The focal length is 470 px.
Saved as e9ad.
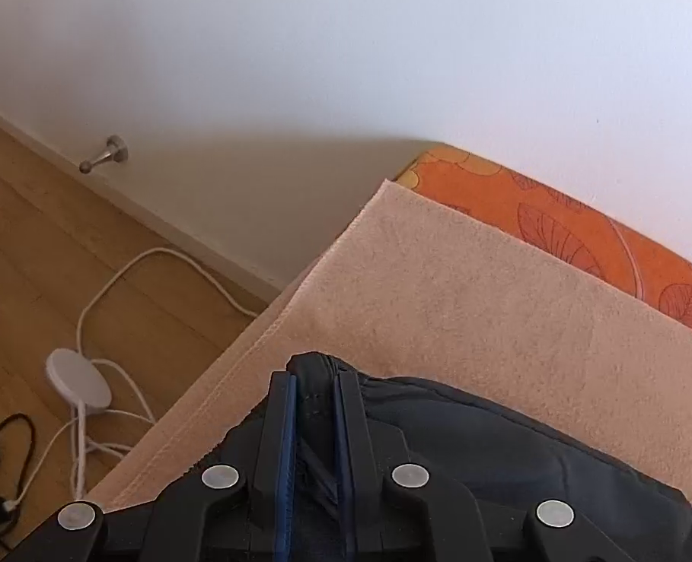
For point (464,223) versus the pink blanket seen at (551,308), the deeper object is point (464,223).
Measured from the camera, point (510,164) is 14.0 in away.
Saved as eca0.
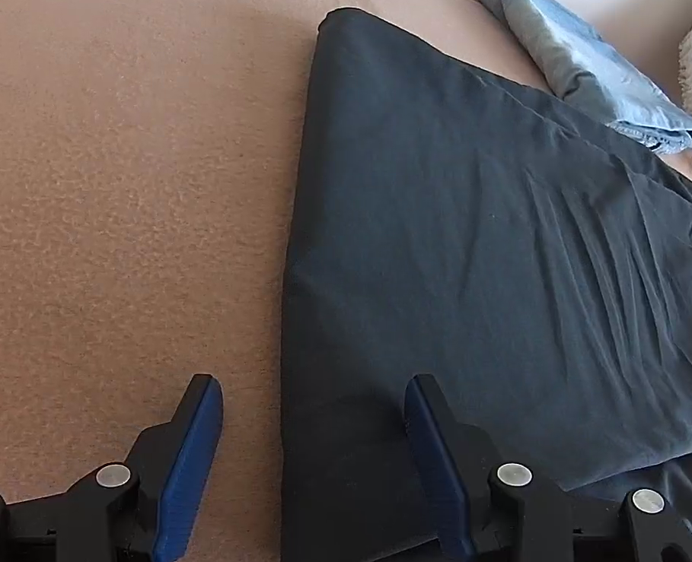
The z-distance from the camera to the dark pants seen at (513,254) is 7.1 in.
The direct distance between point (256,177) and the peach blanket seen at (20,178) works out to 3.4 in.
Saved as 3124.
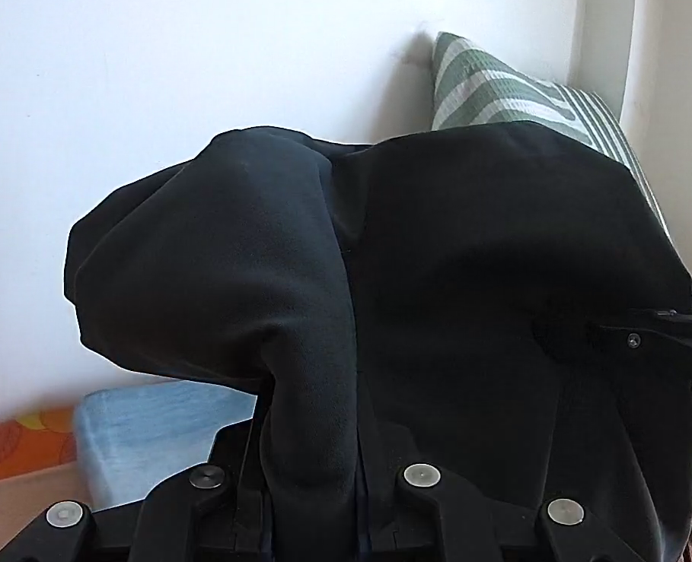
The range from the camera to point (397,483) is 3.0 in.
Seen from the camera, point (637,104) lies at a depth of 33.9 in.
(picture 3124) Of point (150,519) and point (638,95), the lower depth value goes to point (150,519).
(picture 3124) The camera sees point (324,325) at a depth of 3.3 in.
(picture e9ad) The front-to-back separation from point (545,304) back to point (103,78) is 11.9 in.
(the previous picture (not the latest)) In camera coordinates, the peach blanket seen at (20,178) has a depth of 4.8 in.
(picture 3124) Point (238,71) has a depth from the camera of 15.1 in.
